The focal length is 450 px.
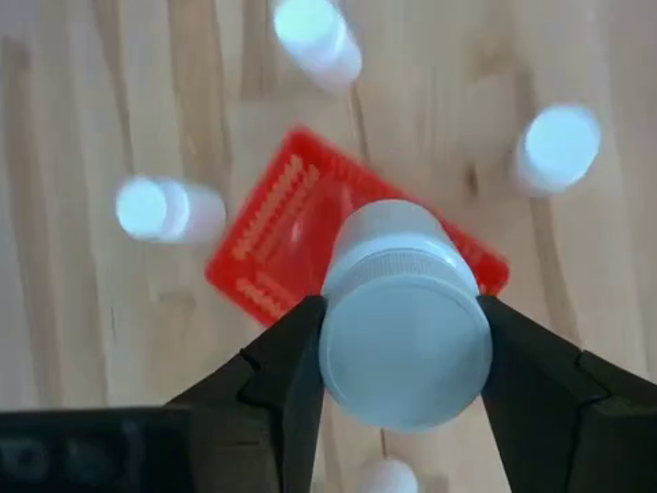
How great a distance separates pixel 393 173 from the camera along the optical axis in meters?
0.307

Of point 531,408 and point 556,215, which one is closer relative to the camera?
point 531,408

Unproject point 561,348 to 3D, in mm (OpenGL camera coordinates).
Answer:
(41, -18, -74)

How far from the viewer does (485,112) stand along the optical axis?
289mm

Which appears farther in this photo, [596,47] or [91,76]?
[91,76]

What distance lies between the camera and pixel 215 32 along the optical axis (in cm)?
34.7

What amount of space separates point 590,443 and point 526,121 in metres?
0.266

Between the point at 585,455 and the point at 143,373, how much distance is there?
14.34 inches

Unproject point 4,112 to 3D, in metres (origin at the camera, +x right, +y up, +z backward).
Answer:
(-0.279, 0.116, -0.405)

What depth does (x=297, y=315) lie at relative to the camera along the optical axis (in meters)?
0.093

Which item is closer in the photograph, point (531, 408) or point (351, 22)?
point (531, 408)

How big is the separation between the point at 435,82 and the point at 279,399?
282mm

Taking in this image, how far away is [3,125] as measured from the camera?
0.406m

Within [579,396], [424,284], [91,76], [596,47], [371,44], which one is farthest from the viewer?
[91,76]

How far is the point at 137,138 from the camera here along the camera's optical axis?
0.367 metres

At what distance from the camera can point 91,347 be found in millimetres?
380

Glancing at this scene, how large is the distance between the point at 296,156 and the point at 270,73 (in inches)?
3.92

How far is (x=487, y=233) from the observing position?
0.289m

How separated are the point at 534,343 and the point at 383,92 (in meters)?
0.264

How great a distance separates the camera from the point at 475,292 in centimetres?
10.0

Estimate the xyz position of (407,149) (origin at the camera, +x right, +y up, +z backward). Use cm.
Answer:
(5.5, 6.7, -30.4)

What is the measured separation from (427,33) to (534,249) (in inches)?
6.46

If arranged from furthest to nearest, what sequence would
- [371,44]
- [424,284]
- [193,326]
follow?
[193,326]
[371,44]
[424,284]
